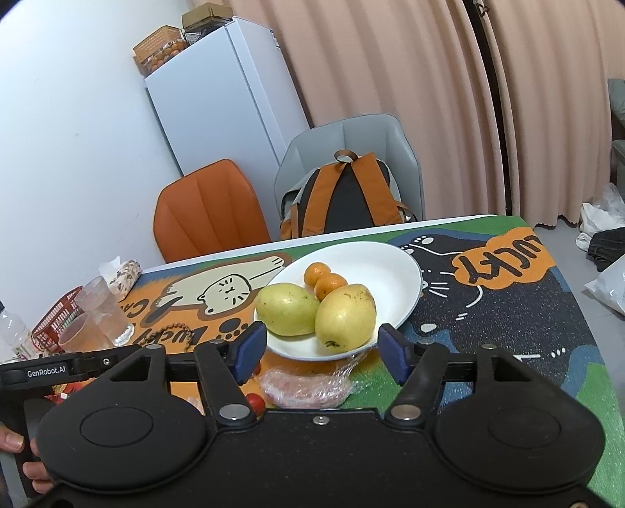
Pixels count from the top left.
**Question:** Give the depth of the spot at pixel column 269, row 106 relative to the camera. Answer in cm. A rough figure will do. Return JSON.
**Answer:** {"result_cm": 101}

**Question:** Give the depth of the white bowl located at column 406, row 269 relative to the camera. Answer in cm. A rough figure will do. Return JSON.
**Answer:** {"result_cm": 34}

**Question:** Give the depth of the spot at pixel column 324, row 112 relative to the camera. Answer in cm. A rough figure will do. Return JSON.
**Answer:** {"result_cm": 141}

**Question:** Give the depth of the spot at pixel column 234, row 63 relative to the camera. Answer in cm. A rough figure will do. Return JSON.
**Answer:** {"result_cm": 92}

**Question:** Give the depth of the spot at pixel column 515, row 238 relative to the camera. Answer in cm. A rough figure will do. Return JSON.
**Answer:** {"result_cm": 37}

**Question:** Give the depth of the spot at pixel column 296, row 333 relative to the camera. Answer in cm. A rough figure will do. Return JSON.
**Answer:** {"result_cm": 32}

